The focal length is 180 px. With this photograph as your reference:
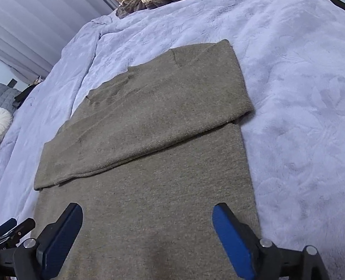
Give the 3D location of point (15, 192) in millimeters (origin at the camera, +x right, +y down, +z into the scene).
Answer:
(-498, 159, 406)

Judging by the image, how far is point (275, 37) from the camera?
191 millimetres

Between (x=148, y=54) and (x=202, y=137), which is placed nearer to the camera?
(x=202, y=137)

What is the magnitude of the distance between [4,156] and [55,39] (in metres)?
1.358

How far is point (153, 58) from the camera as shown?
34.5 cm

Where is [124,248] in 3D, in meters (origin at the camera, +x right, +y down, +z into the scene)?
(-0.047, 0.112, 0.161)

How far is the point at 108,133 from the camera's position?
0.948ft

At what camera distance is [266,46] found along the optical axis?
19.7 centimetres

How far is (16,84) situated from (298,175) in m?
2.578

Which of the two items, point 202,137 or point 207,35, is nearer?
point 202,137

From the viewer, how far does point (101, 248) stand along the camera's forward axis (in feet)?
0.571

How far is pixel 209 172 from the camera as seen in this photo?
166 millimetres

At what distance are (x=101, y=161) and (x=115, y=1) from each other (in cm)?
174.5

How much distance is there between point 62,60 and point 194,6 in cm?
106.5

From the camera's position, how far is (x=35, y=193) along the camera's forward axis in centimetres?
33.6

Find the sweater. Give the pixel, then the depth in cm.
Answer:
(150, 185), 19.2 cm

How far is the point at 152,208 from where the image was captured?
0.173 m

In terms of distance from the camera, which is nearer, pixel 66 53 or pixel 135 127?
pixel 135 127
